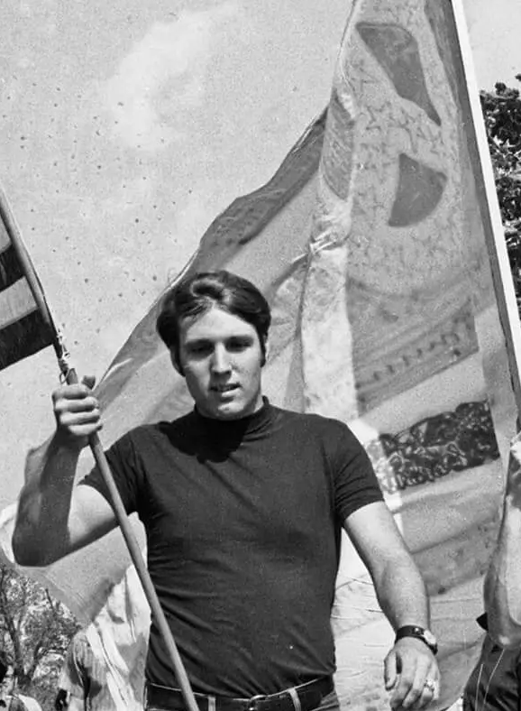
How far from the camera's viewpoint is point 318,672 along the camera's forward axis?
490 cm

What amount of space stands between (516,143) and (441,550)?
17.2m

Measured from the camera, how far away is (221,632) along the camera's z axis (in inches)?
190

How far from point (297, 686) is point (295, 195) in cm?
358

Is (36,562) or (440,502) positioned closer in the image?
(36,562)

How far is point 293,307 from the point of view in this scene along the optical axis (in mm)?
7906

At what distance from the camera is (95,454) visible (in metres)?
4.86

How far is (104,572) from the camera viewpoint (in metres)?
7.52

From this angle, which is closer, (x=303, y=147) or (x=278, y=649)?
(x=278, y=649)

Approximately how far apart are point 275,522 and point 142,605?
9.58 feet

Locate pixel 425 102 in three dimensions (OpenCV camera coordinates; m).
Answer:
(0.55, -0.84, 7.11)

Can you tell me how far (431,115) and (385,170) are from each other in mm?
369

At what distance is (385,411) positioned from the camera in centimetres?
733

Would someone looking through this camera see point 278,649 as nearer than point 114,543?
Yes

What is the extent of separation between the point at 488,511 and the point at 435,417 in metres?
0.38

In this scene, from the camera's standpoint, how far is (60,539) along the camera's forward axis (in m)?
4.91

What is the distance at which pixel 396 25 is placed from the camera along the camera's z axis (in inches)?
277

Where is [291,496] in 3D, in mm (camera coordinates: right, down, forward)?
(72, 327, 4927)

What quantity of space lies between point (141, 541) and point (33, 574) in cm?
97

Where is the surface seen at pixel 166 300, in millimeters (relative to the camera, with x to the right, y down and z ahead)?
(-227, -131, 5153)

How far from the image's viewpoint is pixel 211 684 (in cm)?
482
